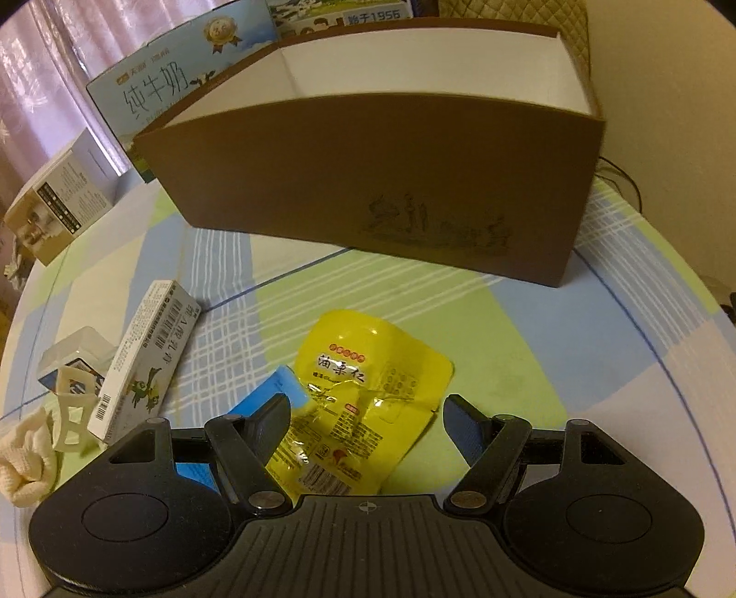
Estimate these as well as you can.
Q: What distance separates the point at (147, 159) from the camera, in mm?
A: around 238 mm
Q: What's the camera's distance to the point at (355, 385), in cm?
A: around 16.8 cm
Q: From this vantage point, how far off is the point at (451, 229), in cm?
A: around 19.4 cm
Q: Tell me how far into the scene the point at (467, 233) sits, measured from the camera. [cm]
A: around 19.2 cm
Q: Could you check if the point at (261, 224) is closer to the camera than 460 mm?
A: yes
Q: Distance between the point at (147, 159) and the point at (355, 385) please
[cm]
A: around 26.9 cm
